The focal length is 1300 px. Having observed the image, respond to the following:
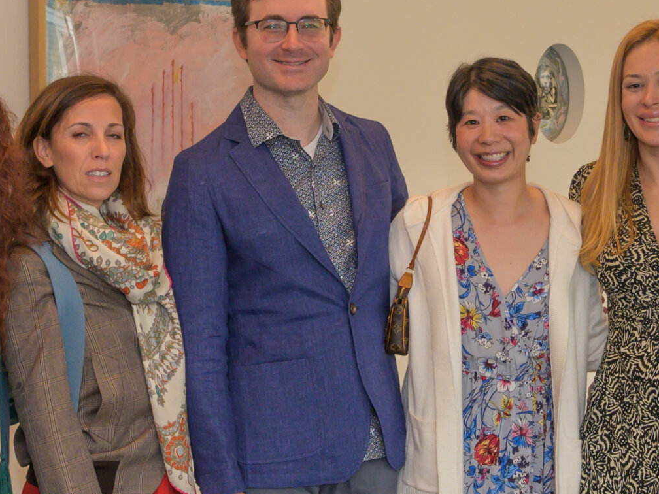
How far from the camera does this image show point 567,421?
288cm

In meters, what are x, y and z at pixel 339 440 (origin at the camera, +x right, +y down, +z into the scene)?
(0.02, 0.42, 2.82)

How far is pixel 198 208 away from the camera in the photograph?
2.80 metres

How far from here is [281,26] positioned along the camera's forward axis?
9.28 feet

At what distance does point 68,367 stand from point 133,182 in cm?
47

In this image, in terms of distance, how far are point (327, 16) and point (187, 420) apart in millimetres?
934

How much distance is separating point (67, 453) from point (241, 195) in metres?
0.67

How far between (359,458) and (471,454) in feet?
0.84

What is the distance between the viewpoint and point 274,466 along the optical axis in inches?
110

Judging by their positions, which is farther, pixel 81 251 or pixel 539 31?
pixel 539 31

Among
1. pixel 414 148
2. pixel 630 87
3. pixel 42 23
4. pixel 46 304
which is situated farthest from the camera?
pixel 414 148

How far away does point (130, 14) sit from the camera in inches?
163

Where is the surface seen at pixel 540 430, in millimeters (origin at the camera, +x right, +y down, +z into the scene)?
(469, 408, 2926)

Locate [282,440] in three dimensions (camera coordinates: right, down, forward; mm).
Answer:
(-101, 414, 2787)

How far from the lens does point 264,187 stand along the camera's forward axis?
111 inches

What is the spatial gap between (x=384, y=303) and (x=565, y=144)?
8.93 ft

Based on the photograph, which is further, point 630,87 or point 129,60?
point 129,60

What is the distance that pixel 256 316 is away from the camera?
2.83 metres

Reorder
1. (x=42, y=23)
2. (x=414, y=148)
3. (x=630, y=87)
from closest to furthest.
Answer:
(x=630, y=87), (x=42, y=23), (x=414, y=148)

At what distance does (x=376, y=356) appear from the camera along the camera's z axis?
290 centimetres

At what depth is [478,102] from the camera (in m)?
2.91

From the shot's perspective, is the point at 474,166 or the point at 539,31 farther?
the point at 539,31

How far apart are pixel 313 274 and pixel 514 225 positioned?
19.6 inches
